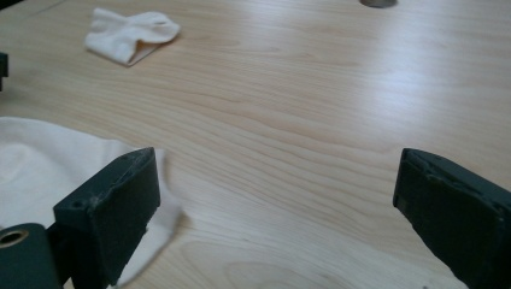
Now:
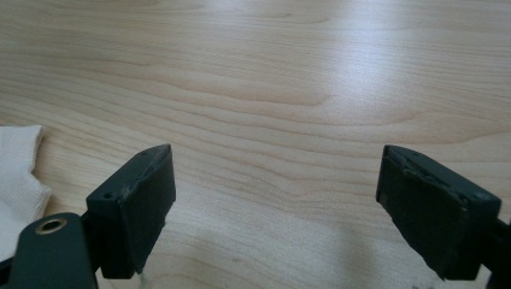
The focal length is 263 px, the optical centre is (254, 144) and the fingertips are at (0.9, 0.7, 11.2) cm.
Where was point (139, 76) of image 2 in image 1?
[231, 111]
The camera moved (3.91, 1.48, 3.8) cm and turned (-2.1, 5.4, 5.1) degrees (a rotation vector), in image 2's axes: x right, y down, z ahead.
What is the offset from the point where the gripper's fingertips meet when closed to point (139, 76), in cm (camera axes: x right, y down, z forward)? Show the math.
In image 1: (231, 111)
Lens distortion: small
With the camera's turn undone = (231, 111) rotated by (2.1, -5.4, -5.1) degrees = (202, 104)
Shift in x = 202 - 139 = 63 px
Pixels from centre = 202 - 254 = -52 px
Depth = (focal length * move right - pixels from centre * move ahead) / shift = (263 * 3.91 - (-52) * 3.8) / 63 = (1028.33 - (-197.6)) / 63 = 1225.93 / 63 = 19.5 cm
Right of the camera = (x - centre x) * depth / focal length = (139 - 254) * 19.5 / 263 = -8.5 cm
Down from the camera = (y - centre y) * depth / focal length = (76 - 144) * 19.5 / 263 = -5.0 cm
From the fingertips = (right, down, depth) - fingertips = (-8.5, -5.0, 19.5) - (0.9, 0.7, 11.2) = (-9.4, -5.7, 8.3) cm
Is that point where the fingertips would close? no
